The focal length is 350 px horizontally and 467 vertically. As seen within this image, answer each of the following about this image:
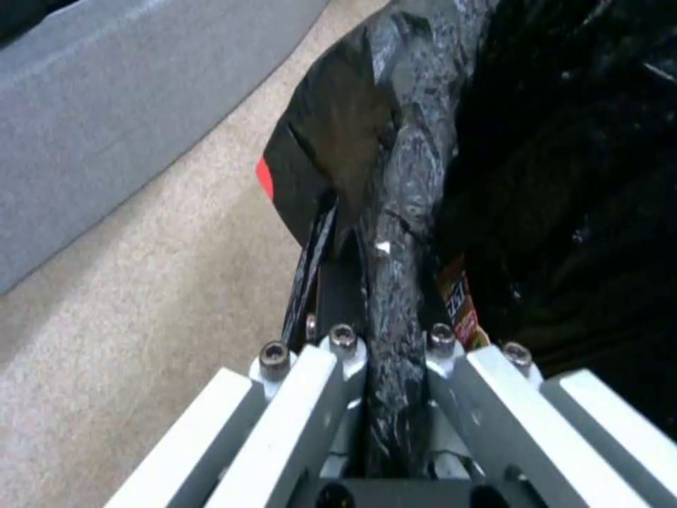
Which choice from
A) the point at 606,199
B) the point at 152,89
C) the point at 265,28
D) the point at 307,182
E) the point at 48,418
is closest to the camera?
the point at 307,182

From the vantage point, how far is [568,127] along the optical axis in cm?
19.6

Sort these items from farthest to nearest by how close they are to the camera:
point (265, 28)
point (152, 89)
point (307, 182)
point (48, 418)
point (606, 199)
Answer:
point (265, 28), point (152, 89), point (48, 418), point (606, 199), point (307, 182)

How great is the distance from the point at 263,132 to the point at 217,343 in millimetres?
277

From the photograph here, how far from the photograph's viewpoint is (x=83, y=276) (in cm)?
43.2

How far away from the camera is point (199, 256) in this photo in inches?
18.16

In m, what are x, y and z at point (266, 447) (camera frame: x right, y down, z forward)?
(-0.013, 0.028, 0.065)

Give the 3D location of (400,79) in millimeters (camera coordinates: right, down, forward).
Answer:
(21, -44, 117)

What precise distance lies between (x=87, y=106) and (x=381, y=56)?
40.5cm

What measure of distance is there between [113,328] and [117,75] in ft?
0.73

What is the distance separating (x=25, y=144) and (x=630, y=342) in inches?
21.23

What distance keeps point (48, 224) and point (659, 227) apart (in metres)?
0.57

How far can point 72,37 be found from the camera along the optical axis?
1.149ft

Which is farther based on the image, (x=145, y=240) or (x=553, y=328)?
(x=145, y=240)

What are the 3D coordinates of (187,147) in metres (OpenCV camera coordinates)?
(-0.229, -0.122, 0.524)

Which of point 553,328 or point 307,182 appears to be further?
point 553,328

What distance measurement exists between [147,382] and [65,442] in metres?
0.09

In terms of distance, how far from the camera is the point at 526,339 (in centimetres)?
24.6

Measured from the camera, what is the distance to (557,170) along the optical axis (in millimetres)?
208

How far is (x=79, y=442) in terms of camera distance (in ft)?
1.17

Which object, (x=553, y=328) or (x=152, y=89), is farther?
(x=152, y=89)

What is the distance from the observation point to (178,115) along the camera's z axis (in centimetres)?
48.5

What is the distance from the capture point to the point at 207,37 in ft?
1.54
